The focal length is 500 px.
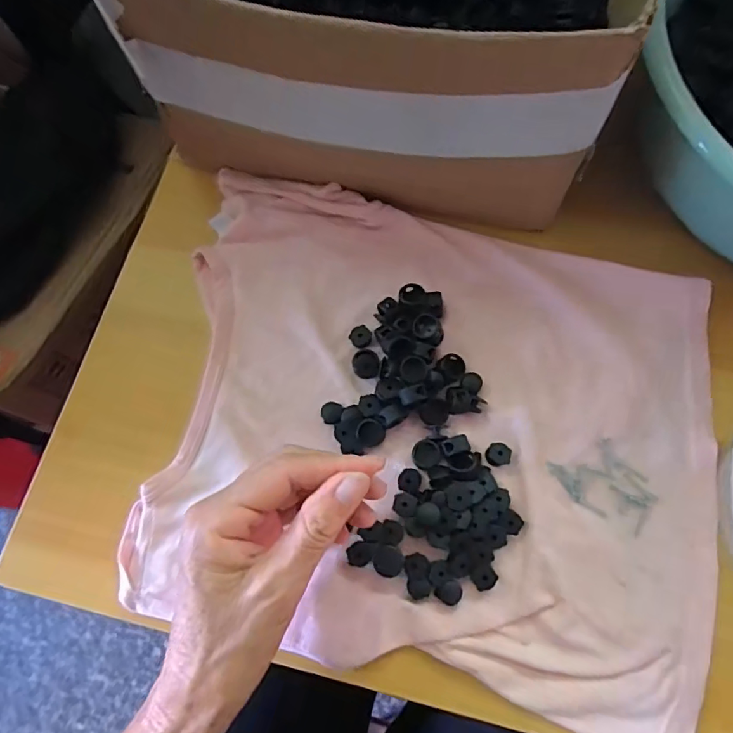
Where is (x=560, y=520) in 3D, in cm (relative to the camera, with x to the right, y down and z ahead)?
(11.1, 8.8, 28.6)

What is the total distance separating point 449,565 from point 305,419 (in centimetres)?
11.8

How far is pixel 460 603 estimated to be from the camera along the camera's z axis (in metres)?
0.274

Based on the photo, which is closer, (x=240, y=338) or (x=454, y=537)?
(x=454, y=537)

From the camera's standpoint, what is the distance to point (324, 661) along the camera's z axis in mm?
268

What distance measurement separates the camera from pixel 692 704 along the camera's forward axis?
0.867 ft

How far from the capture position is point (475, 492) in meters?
0.285

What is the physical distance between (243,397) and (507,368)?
6.58 inches

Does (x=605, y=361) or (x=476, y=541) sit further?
(x=605, y=361)

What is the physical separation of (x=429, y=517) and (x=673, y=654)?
15.0 cm

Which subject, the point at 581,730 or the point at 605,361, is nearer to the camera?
the point at 581,730

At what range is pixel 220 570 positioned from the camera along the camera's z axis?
0.684ft

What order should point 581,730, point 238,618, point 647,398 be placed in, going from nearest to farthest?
point 238,618
point 581,730
point 647,398

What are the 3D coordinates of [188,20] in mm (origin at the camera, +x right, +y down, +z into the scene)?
(-83, -162, 233)

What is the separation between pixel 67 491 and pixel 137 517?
0.178 feet

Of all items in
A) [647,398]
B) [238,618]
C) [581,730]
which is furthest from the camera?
[647,398]

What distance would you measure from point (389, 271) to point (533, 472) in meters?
0.155

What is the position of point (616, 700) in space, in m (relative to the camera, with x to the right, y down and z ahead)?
(0.132, 0.177, 0.265)

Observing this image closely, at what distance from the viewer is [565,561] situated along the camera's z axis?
281mm

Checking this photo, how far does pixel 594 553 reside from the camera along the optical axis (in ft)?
0.936

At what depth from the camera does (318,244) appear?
340 mm

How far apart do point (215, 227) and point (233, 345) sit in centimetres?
8.4

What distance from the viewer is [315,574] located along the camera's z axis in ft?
0.909
